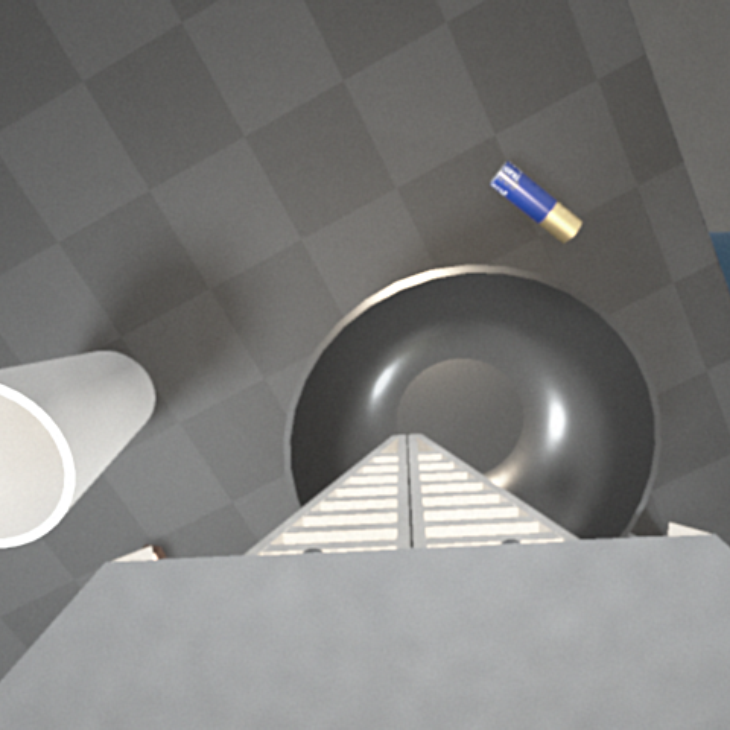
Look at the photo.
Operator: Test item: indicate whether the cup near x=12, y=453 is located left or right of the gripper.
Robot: Confirmed: left.
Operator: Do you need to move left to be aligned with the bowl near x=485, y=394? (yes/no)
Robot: No
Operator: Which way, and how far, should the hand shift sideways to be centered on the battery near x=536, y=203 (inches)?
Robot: Approximately 2.6 inches to the right.
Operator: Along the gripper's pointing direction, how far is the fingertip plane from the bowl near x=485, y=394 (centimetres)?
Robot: About 12.2 centimetres, forward only.
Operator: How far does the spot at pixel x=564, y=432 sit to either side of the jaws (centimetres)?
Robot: Roughly 9.2 centimetres to the right.
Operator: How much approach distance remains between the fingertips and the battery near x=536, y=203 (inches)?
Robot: 4.5 inches from the fingertips.
